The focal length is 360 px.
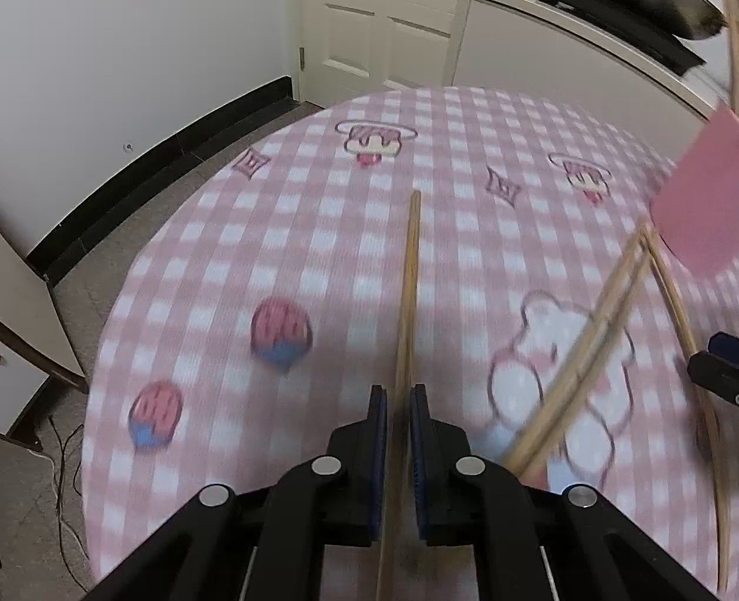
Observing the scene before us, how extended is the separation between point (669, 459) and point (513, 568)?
0.144 meters

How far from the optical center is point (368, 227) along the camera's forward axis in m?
0.178

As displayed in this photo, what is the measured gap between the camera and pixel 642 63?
0.275 metres

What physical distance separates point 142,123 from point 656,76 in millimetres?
1468

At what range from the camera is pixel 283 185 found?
19.2 cm

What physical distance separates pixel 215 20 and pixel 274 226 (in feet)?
4.500

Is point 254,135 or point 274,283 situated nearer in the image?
point 274,283

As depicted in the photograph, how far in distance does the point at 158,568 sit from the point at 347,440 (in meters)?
0.058

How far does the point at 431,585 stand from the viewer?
3.86 inches

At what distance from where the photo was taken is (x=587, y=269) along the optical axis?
0.172 meters

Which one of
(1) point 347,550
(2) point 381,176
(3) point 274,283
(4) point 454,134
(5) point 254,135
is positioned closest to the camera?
(1) point 347,550

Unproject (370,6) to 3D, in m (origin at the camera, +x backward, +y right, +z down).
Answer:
(-0.931, -0.020, -0.993)

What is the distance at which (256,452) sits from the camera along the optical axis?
122mm

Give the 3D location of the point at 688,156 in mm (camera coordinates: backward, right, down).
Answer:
(-158, 211, -99)

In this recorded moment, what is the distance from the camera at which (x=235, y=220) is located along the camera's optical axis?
0.178 metres

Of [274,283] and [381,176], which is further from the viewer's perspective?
[381,176]

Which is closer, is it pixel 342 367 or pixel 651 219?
pixel 342 367

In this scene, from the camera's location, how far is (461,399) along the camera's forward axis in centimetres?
13.5

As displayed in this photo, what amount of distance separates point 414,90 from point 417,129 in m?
0.062

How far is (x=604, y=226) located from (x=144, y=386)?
0.264m

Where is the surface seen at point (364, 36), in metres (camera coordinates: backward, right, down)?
(-1.043, -0.039, -0.937)

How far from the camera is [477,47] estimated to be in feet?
1.387

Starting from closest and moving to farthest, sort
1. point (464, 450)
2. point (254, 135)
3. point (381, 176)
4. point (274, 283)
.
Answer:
point (464, 450)
point (274, 283)
point (381, 176)
point (254, 135)
